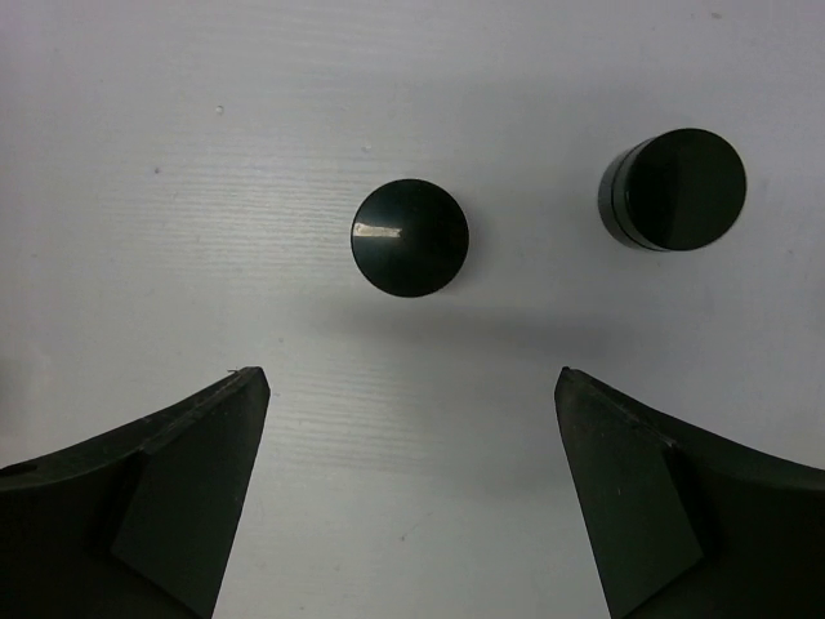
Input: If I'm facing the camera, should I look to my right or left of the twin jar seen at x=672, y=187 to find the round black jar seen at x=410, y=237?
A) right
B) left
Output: A)
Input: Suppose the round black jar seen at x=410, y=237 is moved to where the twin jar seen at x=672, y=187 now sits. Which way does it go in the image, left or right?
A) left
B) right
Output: B)
